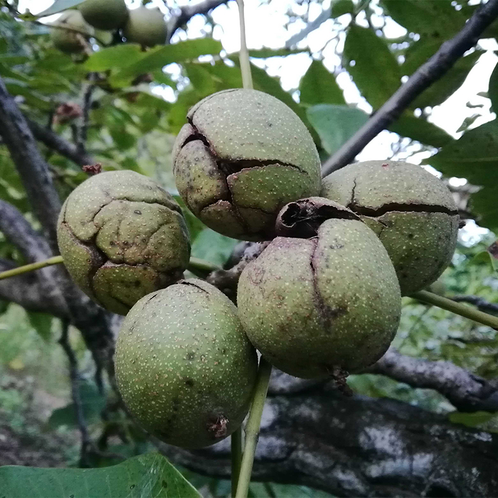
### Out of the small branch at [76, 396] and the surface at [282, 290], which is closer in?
the surface at [282, 290]

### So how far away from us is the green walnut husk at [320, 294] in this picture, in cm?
23.6 centimeters

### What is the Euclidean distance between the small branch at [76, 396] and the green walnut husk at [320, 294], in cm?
27.7 centimeters

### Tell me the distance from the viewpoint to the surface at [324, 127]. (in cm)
33.4 centimeters

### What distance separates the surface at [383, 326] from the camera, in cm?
24.1 centimeters

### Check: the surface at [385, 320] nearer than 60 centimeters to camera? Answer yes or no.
yes

